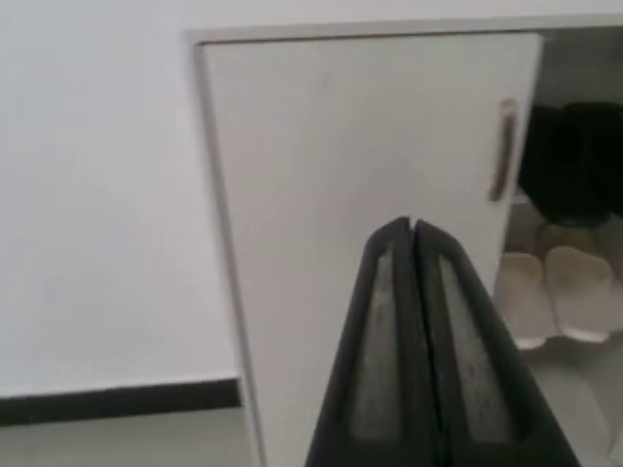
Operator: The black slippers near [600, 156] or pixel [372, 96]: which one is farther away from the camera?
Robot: The black slippers near [600, 156]
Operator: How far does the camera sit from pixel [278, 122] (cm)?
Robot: 48.7 centimeters
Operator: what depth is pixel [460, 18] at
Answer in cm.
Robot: 44.7 centimeters
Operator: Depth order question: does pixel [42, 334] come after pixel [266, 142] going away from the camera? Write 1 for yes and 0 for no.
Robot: 1
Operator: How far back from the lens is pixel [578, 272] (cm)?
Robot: 82.4 centimeters
